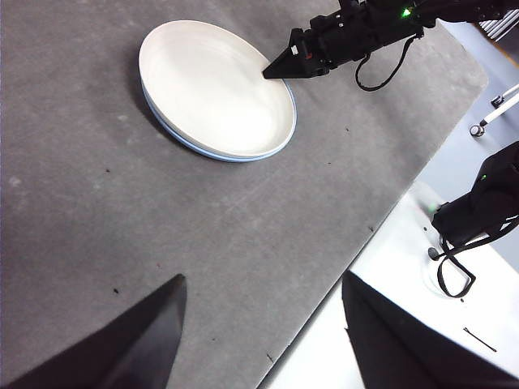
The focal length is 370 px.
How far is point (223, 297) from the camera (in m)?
0.370
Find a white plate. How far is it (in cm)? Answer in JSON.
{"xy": [206, 87], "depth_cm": 47.8}
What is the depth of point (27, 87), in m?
0.377
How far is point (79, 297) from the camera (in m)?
0.316
